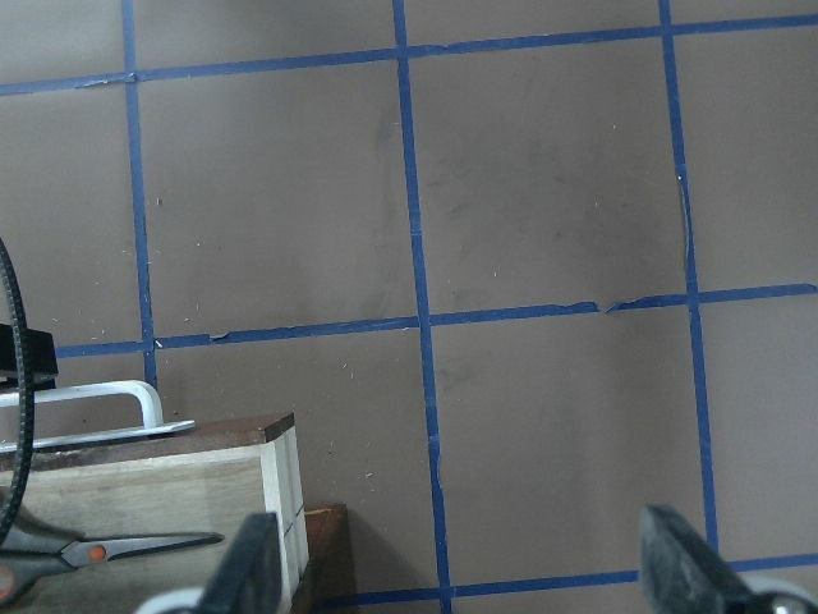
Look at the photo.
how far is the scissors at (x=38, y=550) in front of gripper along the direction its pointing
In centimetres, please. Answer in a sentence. Projected onto the approach axis, the distance from the fingertips to the scissors at (x=38, y=550) comes to 19.3 centimetres.
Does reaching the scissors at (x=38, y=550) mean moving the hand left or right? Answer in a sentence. Horizontally, the scissors at (x=38, y=550) is offset from the gripper to the left.
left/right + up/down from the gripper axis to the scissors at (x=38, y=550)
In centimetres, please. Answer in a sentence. To line the gripper up with the scissors at (x=38, y=550) in its own frame, it should move 24.5 centimetres left and 11.3 centimetres down.
